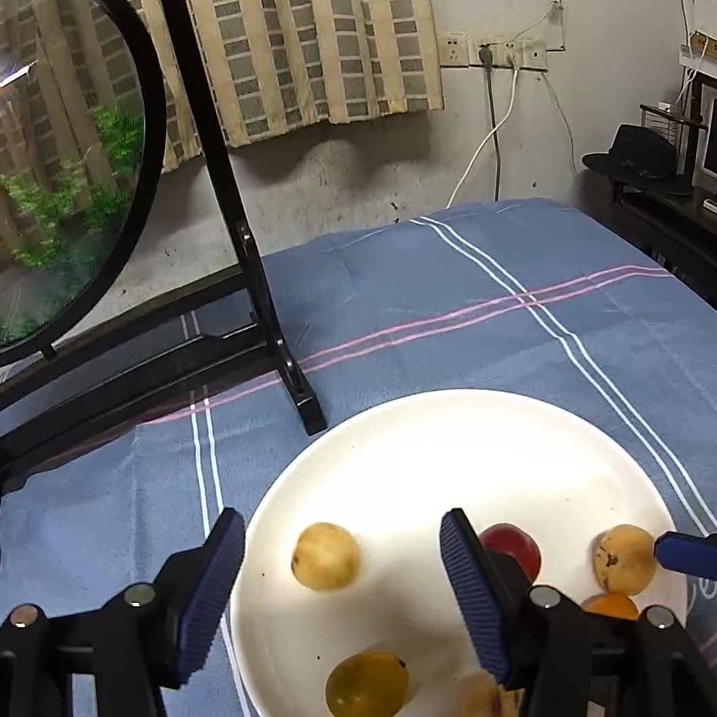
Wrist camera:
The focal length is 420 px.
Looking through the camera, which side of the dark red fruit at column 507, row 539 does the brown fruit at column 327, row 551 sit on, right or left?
left

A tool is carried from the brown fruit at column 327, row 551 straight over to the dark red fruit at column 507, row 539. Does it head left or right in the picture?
right

